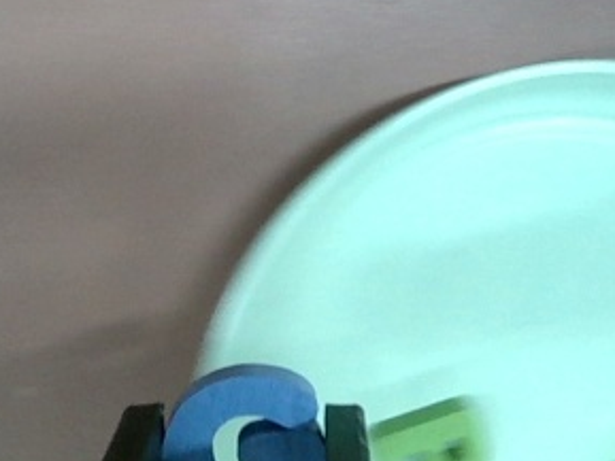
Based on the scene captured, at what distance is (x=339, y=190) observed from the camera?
213mm

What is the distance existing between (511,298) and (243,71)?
99mm

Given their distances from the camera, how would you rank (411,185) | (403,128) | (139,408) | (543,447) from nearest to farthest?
(139,408) → (403,128) → (411,185) → (543,447)

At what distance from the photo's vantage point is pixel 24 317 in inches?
8.90

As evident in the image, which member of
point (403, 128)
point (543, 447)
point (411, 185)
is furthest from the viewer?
point (543, 447)

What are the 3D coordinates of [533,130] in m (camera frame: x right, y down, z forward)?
(0.061, -0.028, 0.224)

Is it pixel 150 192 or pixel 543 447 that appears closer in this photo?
pixel 150 192

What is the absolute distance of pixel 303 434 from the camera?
15.2 cm

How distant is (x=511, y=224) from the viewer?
0.759ft

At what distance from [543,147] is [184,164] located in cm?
9.8

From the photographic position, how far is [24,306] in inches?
8.87

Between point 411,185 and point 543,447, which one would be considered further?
point 543,447

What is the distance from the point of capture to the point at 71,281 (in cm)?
22.5

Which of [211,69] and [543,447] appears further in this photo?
[543,447]

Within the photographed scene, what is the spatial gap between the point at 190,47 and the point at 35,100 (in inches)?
1.70

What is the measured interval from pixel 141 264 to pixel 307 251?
46 mm

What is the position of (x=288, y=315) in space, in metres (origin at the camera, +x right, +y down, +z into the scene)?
(-0.005, 0.022, 0.226)

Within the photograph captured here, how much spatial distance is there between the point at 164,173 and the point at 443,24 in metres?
0.085

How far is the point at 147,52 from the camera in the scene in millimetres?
213

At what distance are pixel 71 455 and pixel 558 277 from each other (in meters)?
0.146

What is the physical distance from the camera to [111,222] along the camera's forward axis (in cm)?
22.3

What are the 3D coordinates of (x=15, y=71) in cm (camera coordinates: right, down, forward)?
(-7.6, -4.2, 21.1)

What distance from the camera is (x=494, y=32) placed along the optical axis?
22.2cm
